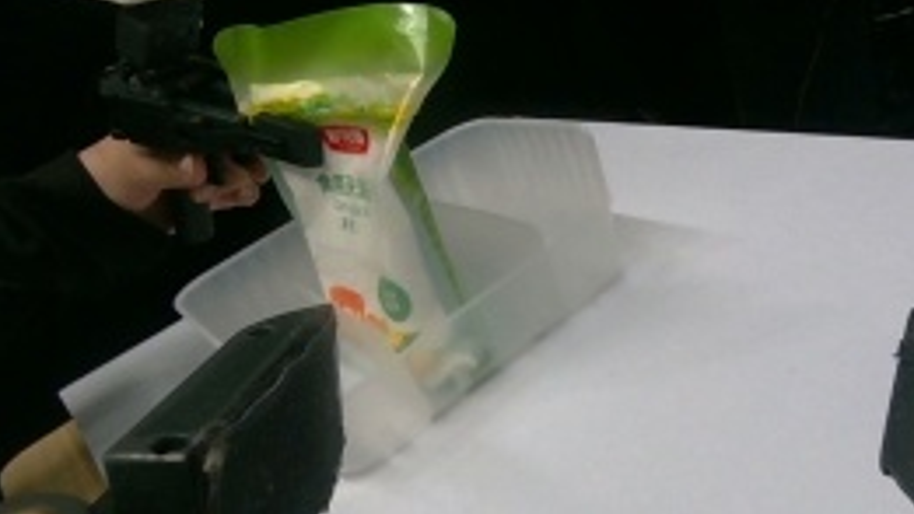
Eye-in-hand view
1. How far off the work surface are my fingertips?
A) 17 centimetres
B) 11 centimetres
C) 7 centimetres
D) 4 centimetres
A
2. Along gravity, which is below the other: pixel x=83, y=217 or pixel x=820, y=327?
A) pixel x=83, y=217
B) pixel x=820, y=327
B
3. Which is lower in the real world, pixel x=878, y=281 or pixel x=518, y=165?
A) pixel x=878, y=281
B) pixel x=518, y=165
A
